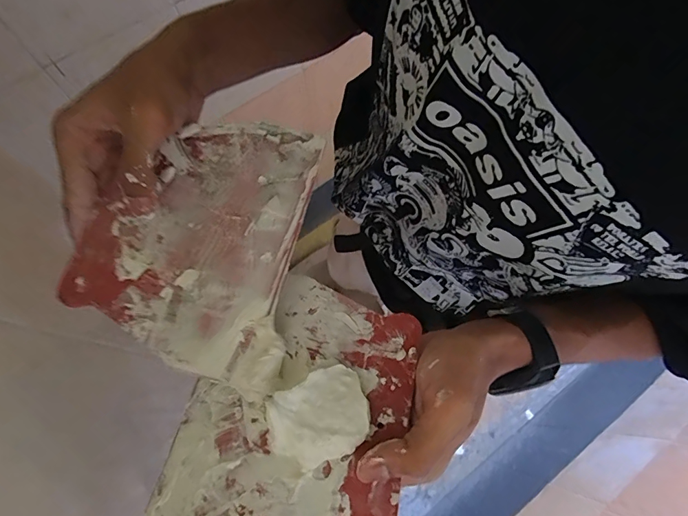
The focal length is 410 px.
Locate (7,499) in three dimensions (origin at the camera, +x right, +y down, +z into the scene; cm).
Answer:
(-16.7, 12.0, 20.2)

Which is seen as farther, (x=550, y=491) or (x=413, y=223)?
(x=550, y=491)

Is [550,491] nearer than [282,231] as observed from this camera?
No

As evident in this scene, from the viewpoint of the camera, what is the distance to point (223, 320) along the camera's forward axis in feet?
0.830

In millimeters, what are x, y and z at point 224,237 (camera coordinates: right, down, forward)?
(-78, -14, 266)

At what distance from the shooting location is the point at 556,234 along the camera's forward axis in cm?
25.3

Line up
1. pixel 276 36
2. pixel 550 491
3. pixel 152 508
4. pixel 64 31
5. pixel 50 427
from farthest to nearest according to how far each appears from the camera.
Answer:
1. pixel 550 491
2. pixel 64 31
3. pixel 276 36
4. pixel 50 427
5. pixel 152 508

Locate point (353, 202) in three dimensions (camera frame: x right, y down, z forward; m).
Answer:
(0.010, -0.058, 0.427)

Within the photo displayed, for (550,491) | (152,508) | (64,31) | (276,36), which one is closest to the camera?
(152,508)

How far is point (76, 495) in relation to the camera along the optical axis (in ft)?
0.798

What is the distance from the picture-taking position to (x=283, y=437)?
0.218m

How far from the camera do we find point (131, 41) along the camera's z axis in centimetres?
64.6

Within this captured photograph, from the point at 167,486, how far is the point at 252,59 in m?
0.322

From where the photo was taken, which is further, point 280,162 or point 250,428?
point 280,162

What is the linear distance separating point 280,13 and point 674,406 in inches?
47.19

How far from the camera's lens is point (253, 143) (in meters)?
0.286

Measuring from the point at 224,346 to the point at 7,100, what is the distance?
560mm

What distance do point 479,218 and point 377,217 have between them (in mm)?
160

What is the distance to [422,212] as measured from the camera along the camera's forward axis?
14.10 inches

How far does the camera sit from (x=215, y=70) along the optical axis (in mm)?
319

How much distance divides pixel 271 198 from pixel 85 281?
12.7 centimetres

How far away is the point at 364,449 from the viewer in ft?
0.727

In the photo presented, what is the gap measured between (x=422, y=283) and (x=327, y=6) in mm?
297
